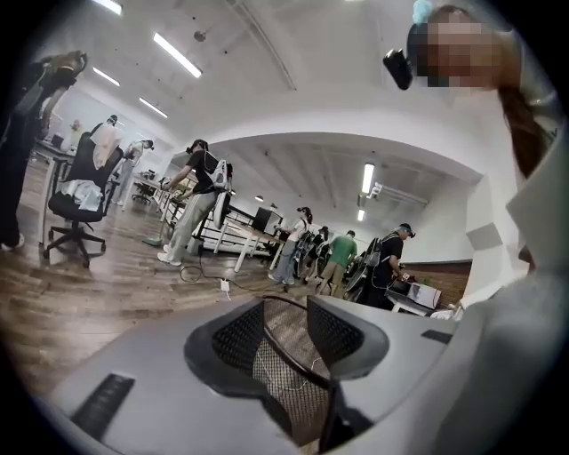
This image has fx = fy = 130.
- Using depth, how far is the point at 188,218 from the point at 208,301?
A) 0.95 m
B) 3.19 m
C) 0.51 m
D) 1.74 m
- A
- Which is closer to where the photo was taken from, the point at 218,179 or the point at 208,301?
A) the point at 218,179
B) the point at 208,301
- B
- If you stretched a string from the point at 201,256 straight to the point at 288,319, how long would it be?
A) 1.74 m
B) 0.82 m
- A
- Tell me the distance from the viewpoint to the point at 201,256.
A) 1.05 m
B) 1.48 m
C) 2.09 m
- C
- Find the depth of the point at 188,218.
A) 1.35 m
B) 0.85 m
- A
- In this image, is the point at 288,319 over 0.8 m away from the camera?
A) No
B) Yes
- B
